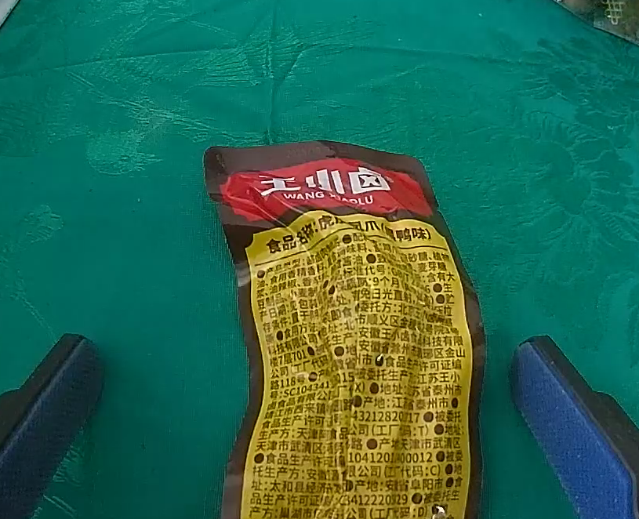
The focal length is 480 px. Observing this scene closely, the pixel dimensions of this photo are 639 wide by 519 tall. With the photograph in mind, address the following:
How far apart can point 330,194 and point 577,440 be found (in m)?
0.08

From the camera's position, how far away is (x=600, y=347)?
0.392 feet

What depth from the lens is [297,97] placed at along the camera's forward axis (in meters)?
0.16

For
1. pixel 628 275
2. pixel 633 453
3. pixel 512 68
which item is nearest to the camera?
pixel 633 453

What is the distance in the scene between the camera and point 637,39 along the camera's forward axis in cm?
19.3

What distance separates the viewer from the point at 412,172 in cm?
12.9

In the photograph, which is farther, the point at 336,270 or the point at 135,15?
the point at 135,15

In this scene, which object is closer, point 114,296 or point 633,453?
point 633,453

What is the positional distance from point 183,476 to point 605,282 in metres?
0.13

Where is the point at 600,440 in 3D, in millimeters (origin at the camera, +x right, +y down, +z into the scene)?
(50, 34, 72)

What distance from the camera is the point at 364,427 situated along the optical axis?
0.09 m

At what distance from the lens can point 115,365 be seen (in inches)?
4.51

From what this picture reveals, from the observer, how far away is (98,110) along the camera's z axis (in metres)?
0.16

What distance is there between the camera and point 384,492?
0.09 m

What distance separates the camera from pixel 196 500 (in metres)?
0.10

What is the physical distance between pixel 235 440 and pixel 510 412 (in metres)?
0.07

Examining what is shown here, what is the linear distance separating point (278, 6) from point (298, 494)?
0.19 meters

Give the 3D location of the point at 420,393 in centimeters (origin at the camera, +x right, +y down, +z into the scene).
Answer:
(2.1, 2.8, 9.7)

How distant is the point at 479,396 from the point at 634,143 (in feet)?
0.42

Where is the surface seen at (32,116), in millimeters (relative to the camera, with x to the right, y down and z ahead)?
(-111, -53, 157)

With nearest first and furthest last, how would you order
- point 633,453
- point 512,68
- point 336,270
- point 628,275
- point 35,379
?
point 633,453 → point 35,379 → point 336,270 → point 628,275 → point 512,68

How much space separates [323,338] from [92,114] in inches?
4.81

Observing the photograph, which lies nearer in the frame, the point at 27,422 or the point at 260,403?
the point at 27,422
